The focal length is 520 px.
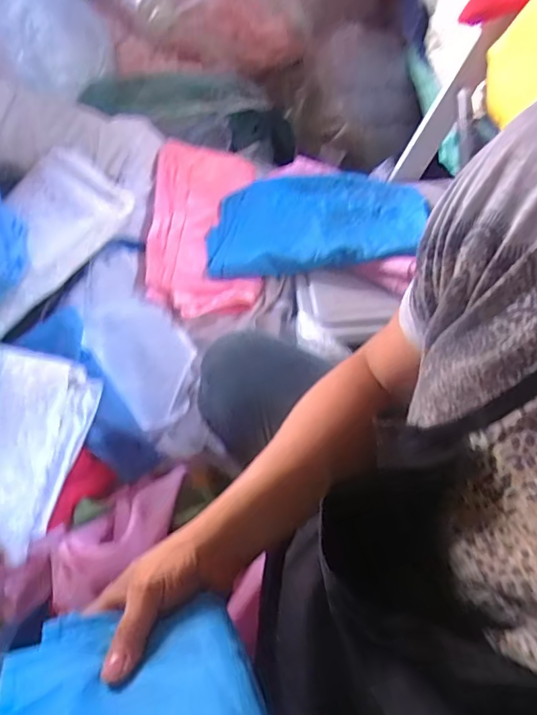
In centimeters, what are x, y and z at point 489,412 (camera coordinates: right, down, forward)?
(10.6, 2.7, 25.1)

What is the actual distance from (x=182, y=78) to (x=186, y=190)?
16.49 inches

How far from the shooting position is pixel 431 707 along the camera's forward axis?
27.6cm

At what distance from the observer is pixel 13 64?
1014 millimetres

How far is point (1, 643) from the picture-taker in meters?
0.718

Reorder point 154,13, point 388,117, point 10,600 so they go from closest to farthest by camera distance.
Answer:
point 10,600 → point 154,13 → point 388,117

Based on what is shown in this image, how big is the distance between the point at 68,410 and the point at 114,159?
0.495 metres

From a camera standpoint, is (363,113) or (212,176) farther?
(363,113)

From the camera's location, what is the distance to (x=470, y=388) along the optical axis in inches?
10.54

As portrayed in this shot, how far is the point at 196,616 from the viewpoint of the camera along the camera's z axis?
371 millimetres

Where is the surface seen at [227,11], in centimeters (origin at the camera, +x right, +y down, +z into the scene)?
(-9.4, -78.5, 118.7)

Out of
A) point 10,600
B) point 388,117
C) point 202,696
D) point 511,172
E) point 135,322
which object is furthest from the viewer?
point 388,117

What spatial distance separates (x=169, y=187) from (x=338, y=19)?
2.673 feet

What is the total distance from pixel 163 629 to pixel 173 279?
0.620 metres

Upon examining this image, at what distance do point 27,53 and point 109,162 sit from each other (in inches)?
11.29

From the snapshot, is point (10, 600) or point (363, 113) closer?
point (10, 600)

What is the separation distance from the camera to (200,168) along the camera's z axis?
3.375 ft

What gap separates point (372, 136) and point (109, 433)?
1.121m

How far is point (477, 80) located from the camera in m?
0.917

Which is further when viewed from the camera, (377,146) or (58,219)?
(377,146)

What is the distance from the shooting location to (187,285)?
88.3cm

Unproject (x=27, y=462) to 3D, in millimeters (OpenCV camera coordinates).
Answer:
(-317, 139, 691)

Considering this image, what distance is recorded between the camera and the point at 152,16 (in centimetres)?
123.5
